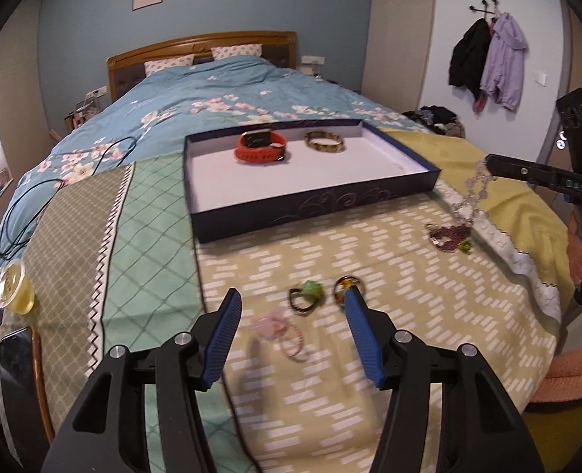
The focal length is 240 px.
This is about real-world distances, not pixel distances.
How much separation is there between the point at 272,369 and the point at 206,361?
2.60 inches

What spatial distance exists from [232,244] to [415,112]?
191.5cm

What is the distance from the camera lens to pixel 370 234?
206 millimetres

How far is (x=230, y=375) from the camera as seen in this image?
0.115 meters

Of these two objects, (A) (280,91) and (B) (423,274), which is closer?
(B) (423,274)

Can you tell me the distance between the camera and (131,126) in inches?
26.44

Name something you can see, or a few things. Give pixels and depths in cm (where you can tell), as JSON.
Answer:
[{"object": "gold bangle", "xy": [324, 142]}, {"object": "orange watch", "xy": [260, 147]}, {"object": "green-charm ring", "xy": [308, 293]}, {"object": "dark blue tray", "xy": [313, 211], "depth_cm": 21.2}, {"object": "gold ring", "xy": [346, 286]}, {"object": "black cable", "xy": [41, 192]}]

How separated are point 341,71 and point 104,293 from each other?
279.9 cm

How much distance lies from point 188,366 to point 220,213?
0.127 metres

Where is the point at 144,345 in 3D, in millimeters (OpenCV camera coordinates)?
(-94, 71, 119)

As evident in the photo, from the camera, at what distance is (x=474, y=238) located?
0.688 feet

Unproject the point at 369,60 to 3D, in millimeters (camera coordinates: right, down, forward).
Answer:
(870, -1943, 1976)

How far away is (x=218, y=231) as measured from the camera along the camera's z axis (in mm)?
185

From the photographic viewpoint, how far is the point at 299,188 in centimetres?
24.9

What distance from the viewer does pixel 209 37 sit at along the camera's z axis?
1.432 meters

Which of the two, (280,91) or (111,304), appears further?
(280,91)

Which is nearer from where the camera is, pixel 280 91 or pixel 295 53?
pixel 280 91

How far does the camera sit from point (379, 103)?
6.936 ft
